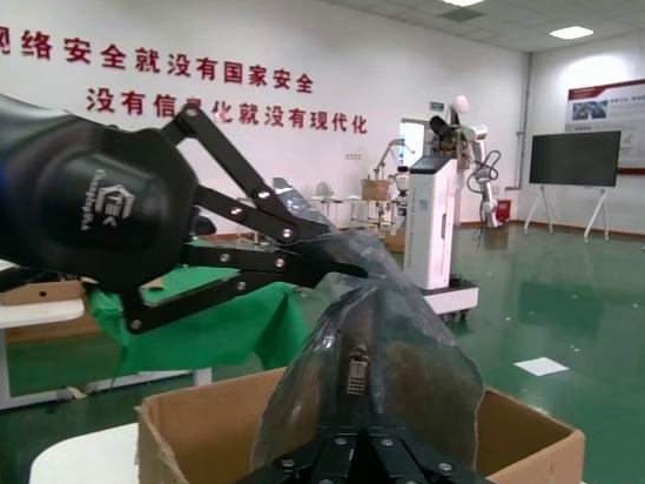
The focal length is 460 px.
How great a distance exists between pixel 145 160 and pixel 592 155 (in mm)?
7060

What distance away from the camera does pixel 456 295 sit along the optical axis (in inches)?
126.23

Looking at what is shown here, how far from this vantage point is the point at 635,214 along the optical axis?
5937 mm

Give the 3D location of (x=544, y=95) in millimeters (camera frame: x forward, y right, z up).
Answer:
(6855, 3371, 2222)

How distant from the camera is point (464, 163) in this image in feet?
10.83

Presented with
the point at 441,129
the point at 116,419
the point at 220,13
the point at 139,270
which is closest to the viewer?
the point at 139,270

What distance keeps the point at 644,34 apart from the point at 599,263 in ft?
10.67

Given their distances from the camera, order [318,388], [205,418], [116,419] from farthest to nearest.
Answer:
[116,419] > [205,418] > [318,388]

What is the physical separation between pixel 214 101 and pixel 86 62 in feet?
4.29

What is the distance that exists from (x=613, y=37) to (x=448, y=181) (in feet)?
16.00

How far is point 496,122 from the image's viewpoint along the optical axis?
6963 mm

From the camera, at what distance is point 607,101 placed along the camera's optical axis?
613.7cm

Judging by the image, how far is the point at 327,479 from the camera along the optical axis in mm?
99

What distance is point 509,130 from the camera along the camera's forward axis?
703.8 cm

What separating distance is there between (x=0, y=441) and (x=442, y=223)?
2.63m

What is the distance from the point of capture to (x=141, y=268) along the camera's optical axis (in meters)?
0.21

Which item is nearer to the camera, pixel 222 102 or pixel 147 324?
pixel 147 324

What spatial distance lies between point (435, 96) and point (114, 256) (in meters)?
6.87

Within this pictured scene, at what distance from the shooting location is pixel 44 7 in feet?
14.23

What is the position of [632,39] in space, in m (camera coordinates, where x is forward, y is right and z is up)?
(5.912, 4.103, 2.684)

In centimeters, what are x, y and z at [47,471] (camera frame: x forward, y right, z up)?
(59.5, -35.3, -29.5)

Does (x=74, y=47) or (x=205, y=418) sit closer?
(x=205, y=418)

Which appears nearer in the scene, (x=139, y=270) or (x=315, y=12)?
(x=139, y=270)
